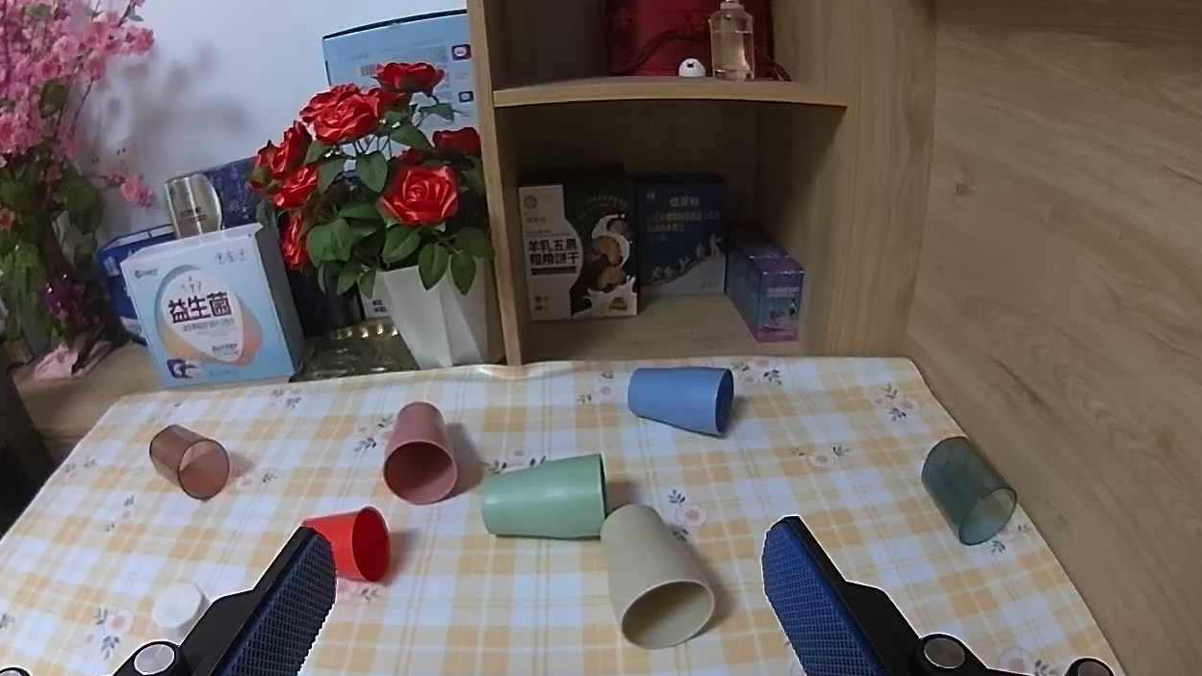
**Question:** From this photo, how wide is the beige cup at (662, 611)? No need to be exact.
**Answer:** 0.06 meters

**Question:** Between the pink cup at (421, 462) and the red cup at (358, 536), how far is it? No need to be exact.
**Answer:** 0.13 meters

